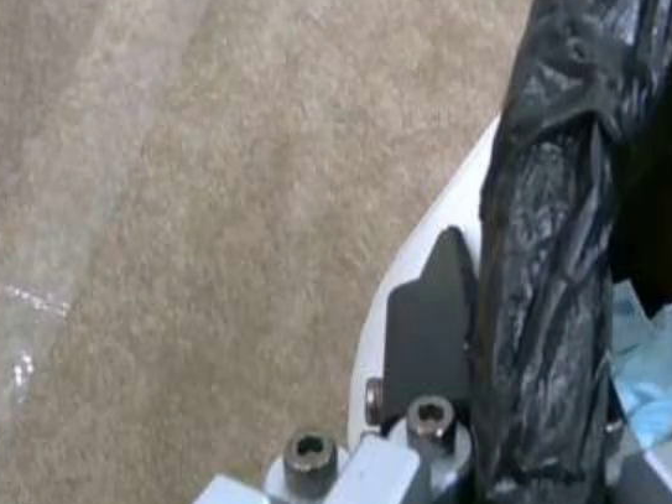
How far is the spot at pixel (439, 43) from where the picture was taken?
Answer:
Maybe 62.3 centimetres.
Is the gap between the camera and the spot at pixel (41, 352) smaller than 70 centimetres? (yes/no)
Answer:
yes
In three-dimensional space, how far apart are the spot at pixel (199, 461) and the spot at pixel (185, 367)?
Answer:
5.1 centimetres
